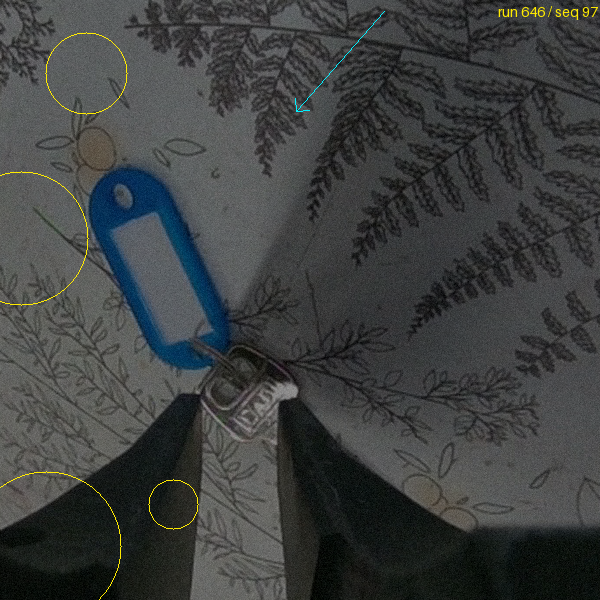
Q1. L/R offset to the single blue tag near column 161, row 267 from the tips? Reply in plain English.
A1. It comes to 1.7 cm to the left.

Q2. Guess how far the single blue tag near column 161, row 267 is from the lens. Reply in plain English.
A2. Maybe 15.3 cm.

